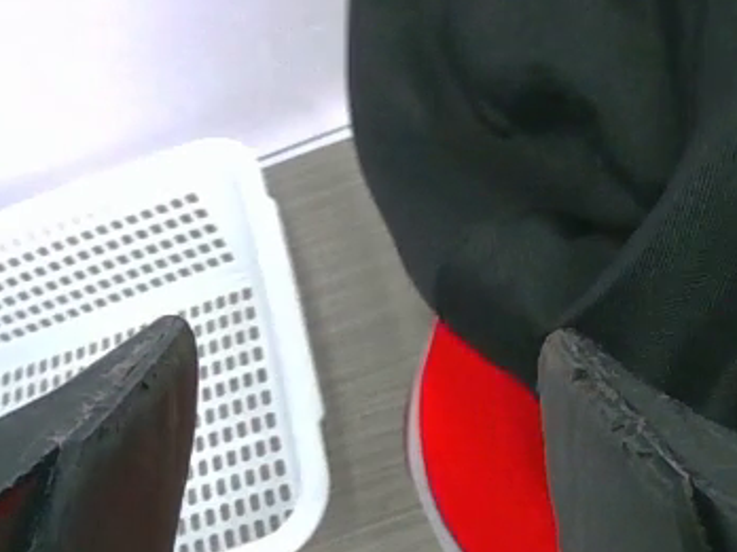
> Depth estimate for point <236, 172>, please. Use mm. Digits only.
550
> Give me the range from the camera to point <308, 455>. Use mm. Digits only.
447
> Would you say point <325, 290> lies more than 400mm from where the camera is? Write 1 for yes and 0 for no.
1
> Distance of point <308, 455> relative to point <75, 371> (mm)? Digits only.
253
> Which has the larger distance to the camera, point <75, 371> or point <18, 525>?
point <75, 371>
